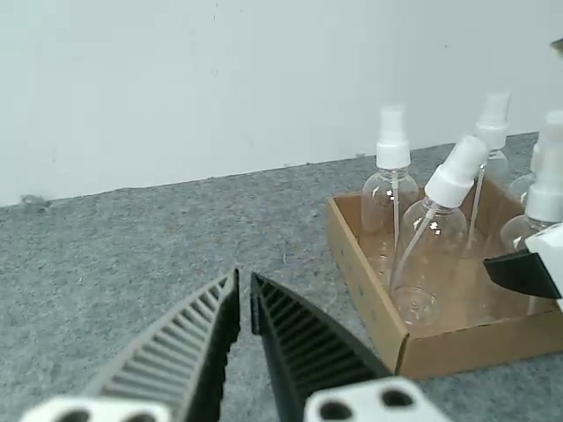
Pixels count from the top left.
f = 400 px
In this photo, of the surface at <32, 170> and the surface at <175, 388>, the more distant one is the surface at <32, 170>.
